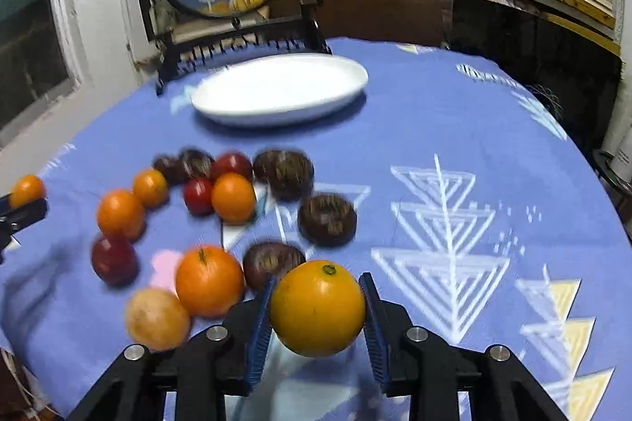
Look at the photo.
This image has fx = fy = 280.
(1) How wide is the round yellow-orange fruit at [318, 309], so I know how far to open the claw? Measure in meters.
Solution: Looks like 0.036 m.
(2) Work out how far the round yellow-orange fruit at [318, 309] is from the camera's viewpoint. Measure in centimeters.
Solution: Somewhere near 9.4 cm.
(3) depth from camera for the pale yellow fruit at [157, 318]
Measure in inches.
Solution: About 5.2 in.
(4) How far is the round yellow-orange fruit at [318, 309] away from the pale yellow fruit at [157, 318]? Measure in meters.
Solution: Estimated: 0.102 m.
